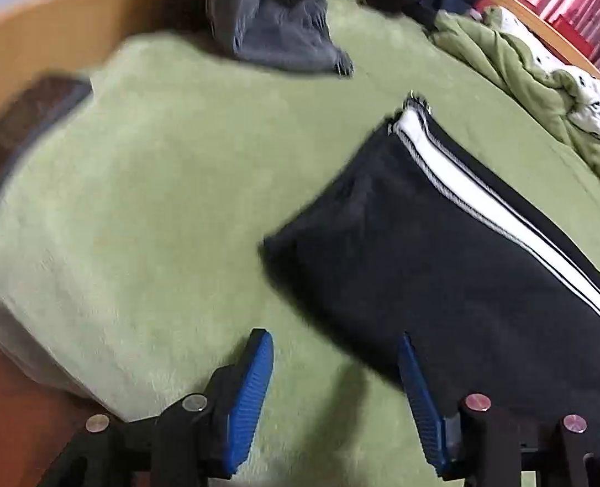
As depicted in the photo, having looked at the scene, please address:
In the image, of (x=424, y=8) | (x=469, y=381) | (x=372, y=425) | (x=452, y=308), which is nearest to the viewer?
(x=372, y=425)

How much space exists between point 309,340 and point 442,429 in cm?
7.8

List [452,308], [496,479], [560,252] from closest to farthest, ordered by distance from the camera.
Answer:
1. [496,479]
2. [452,308]
3. [560,252]

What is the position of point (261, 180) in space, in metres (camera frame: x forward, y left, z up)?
(0.182, 0.021, 0.034)

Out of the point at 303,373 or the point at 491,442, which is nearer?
the point at 491,442

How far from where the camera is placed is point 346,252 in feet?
0.534

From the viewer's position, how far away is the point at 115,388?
0.106 meters

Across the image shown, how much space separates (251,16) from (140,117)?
20.4 cm

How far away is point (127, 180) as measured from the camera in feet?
0.479

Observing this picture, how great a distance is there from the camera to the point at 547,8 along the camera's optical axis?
1.374m

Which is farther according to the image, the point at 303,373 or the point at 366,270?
the point at 366,270

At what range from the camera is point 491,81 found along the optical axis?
0.685 meters

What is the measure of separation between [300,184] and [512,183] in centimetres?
29.6

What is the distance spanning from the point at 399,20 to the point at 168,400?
3.040 feet

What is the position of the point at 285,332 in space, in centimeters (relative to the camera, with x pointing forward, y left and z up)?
(13.7, 0.6, -3.7)

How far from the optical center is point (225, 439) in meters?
0.067

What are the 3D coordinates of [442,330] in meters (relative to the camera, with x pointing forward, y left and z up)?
(0.166, -0.075, -0.047)

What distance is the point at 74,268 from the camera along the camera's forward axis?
0.116 meters

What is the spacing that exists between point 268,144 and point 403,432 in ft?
0.575

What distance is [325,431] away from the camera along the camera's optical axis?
0.119 m

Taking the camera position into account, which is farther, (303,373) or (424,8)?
(424,8)

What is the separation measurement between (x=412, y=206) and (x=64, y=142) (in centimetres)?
21.3

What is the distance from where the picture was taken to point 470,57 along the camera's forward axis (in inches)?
26.53
